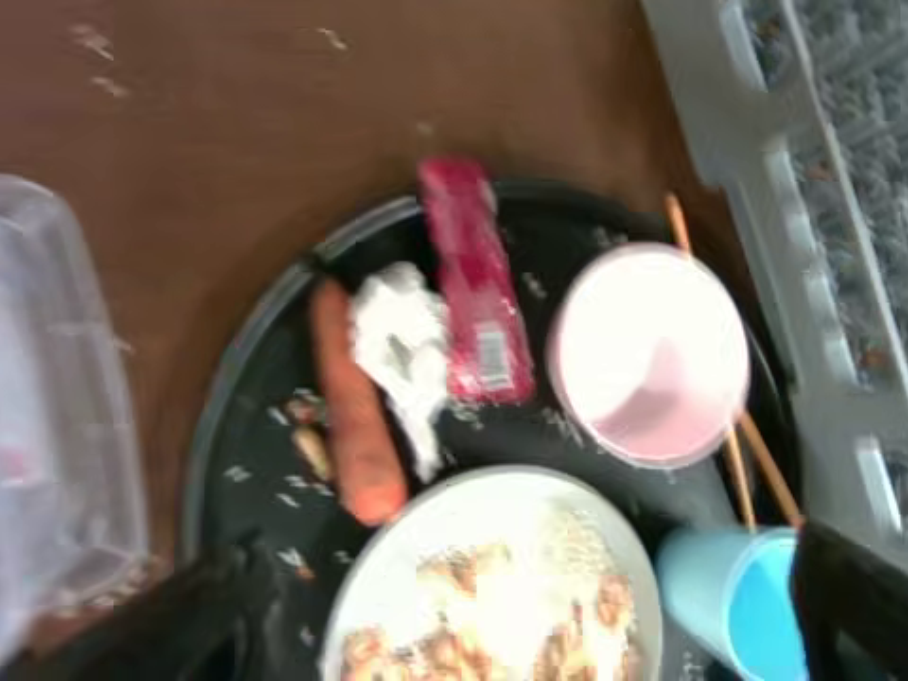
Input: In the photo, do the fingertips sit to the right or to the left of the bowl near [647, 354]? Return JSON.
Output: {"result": "left"}
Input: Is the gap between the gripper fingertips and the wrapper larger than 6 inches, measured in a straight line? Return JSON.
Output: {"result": true}
